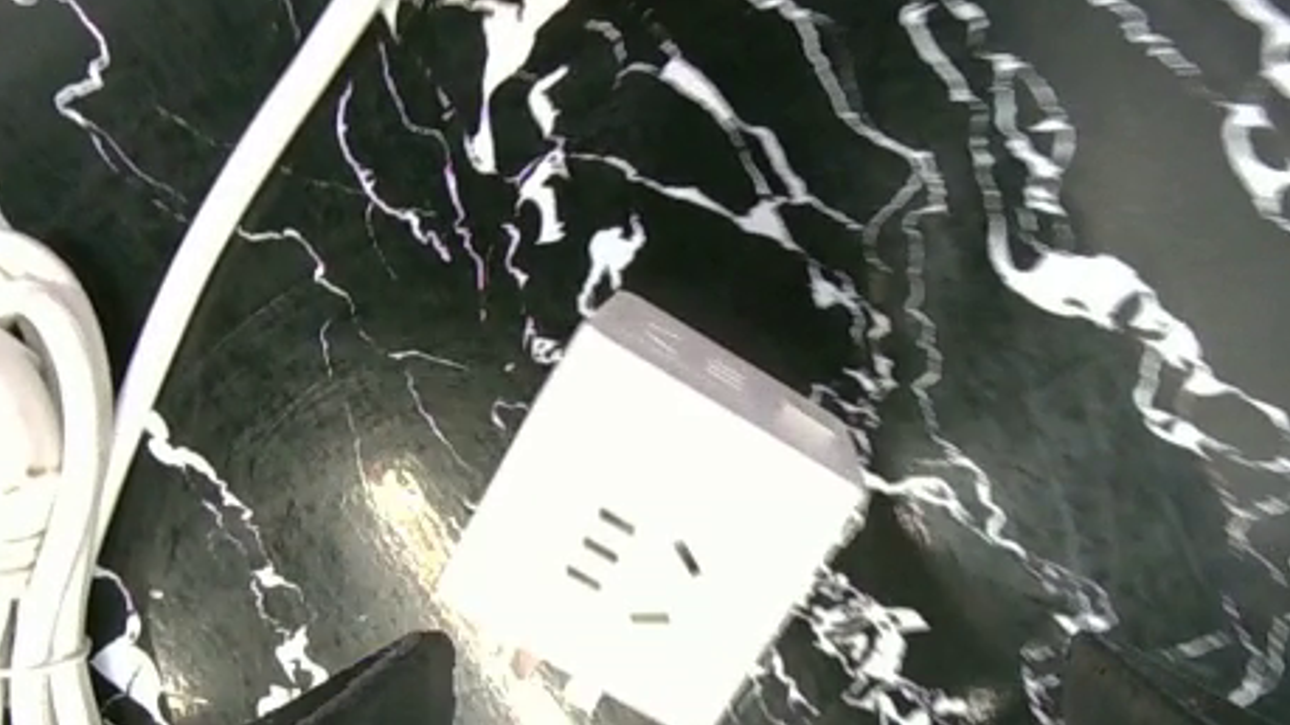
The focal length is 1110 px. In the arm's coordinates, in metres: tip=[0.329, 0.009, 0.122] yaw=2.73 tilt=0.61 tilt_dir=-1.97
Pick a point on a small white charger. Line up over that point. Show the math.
Small white charger: pixel (673, 498)
Where the gripper would land: (761, 552)
Error right in the picture ≈ -0.016 m
Error up in the picture ≈ 0.011 m
Picture right, in the arm's axes = (cos(yaw), sin(yaw)) = (cos(2.73), sin(2.73)) = (-0.916, 0.400)
Picture up, in the arm's axes = (-sin(yaw), cos(yaw)) = (-0.400, -0.916)
Move = error right × picture right + error up × picture up = -0.016 × (-0.916, 0.400) + 0.011 × (-0.400, -0.916) = (0.010, -0.016) m
New position = tip + move = (0.329, 0.009) + (0.010, -0.016) = (0.339, -0.007) m
Length of the move = √(0.010² + (-0.016)²) = 0.019 m
Already lined up (within 0.02 m)? 0.019 < 0.02, so yes
